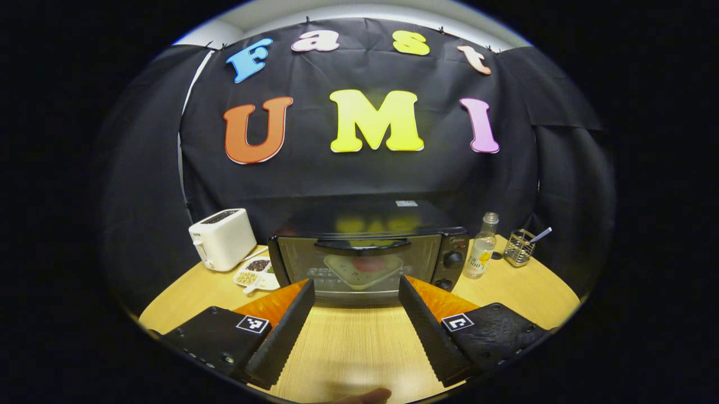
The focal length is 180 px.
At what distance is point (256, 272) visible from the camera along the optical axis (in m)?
0.380

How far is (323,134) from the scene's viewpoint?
1.785ft

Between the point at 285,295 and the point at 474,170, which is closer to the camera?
the point at 285,295

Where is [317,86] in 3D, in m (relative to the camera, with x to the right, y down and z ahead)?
(-0.148, -0.511, 0.518)

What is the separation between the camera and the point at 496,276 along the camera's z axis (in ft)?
1.024

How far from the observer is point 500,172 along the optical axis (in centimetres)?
54.5

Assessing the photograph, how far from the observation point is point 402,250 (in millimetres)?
231

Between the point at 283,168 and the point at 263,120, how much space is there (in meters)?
0.238

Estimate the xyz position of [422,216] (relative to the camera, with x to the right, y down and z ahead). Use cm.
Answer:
(11.5, 2.2, 30.2)

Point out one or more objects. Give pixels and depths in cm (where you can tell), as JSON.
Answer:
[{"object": "dark bar handle", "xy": [362, 244], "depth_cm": 22.5}, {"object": "snack tray", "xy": [257, 274], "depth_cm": 37.7}, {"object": "white toaster", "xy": [223, 238], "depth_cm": 37.0}, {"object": "wooden table", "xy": [359, 348]}]

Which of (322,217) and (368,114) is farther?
(368,114)

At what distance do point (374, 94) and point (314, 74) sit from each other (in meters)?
0.260

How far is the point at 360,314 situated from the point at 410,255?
6.65 inches

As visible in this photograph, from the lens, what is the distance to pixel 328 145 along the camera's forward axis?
54.9 centimetres

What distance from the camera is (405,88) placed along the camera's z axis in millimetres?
527

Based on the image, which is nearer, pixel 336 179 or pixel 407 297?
pixel 407 297

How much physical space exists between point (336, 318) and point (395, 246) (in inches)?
8.02

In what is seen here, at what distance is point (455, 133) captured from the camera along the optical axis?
53.1cm
